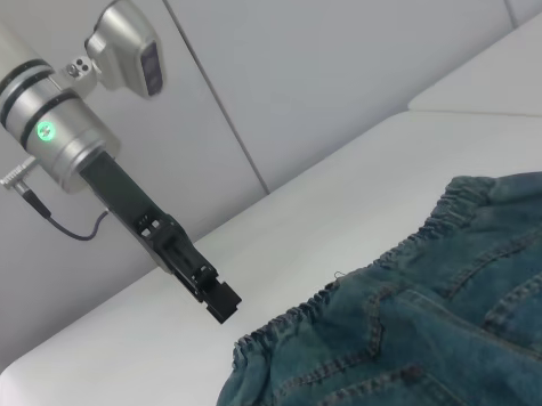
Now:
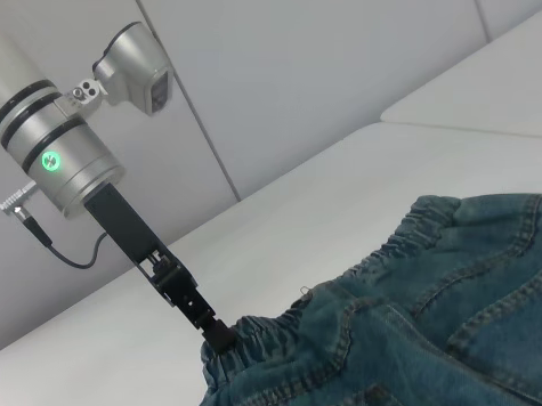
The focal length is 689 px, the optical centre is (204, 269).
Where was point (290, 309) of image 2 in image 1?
[323, 290]
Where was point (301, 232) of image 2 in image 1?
[332, 220]
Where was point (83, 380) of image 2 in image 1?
[121, 368]
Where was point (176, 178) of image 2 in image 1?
[205, 172]
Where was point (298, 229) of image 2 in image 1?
[329, 218]
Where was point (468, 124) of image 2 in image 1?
[498, 109]
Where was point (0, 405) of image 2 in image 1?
[40, 395]
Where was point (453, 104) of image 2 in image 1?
[482, 90]
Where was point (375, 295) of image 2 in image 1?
[410, 276]
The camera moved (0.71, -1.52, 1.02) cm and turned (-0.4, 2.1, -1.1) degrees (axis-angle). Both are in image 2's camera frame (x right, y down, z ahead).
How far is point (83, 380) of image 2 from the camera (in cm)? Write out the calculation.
Same point in image 1: (121, 368)
Lens distortion: small
With the camera's turn undone = (121, 368) rotated by (0.4, -2.1, 1.1) degrees = (93, 362)
Disparity in y = 362 - 380 = -18 px
Pixels from centre = 362 - 269 = 93 px
Depth = (focal length × move down - pixels from centre × move ahead) / disparity = (689 × (-1.52) - 93 × 1.02) / (-18) = (-1047.28 - 94.86) / (-18) = -1142.14 / (-18) = 63.5 cm
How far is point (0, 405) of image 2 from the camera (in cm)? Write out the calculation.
Same point in image 1: (40, 395)
Lens distortion: small
With the camera's turn undone = (40, 395) rotated by (0.4, -2.1, 1.1) degrees = (11, 388)
Disparity in y = 388 - 405 = -17 px
Pixels from centre = 388 - 269 = 119 px
Depth = (focal length × move down - pixels from centre × move ahead) / disparity = (689 × (-1.52) - 119 × 1.02) / (-17) = (-1047.28 - 121.38) / (-17) = -1168.66 / (-17) = 68.7 cm
